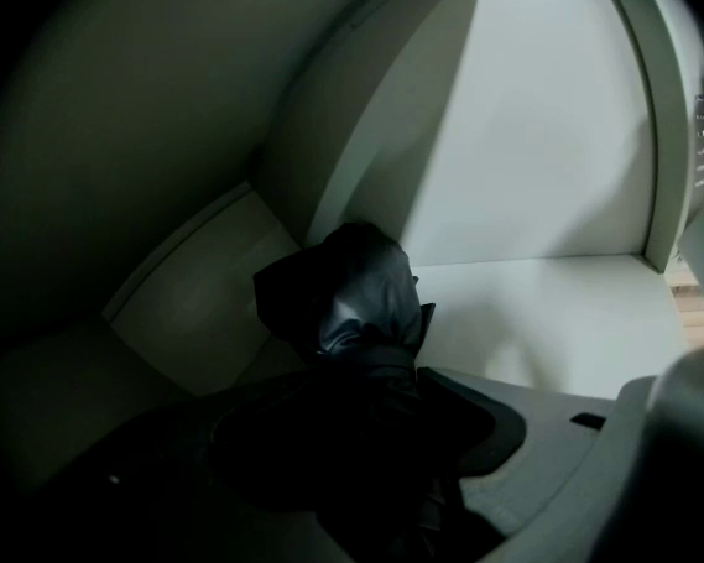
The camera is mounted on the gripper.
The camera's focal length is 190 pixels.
1. Does the black folded umbrella at (349, 293) lie beyond 20 cm of the camera?
no
2. distance from camera to the spot at pixel (308, 137), in centimeters? Reply in plain English.
Its depth is about 14.7 cm.
3. Which lies at the greater depth: the spot at pixel (250, 272) or the spot at pixel (342, 192)? Reply in plain English.
That's the spot at pixel (250, 272).
